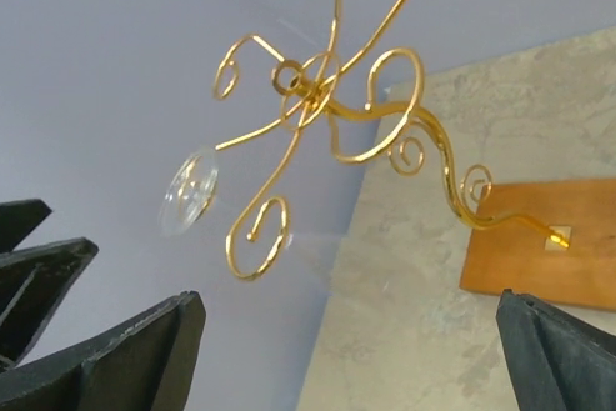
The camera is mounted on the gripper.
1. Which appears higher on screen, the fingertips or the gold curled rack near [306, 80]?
the gold curled rack near [306, 80]
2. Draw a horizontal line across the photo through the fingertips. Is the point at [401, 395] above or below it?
below
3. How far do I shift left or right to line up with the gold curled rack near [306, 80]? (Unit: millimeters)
left: 27 mm
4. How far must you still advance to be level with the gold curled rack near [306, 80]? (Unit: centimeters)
about 21.2 cm
